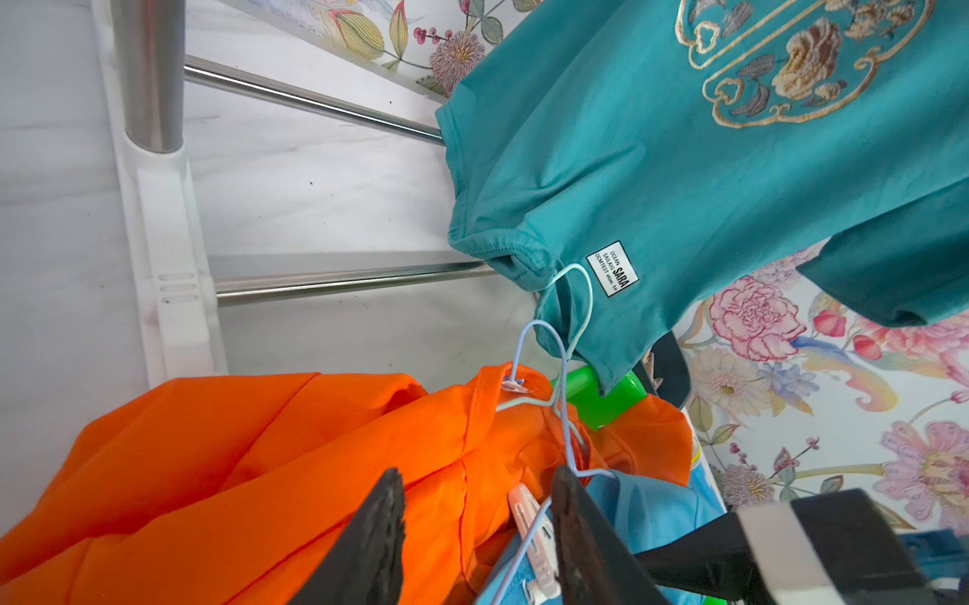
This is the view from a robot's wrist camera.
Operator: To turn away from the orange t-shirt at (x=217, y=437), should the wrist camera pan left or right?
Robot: right
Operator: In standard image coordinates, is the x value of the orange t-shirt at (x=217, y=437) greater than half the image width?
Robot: no
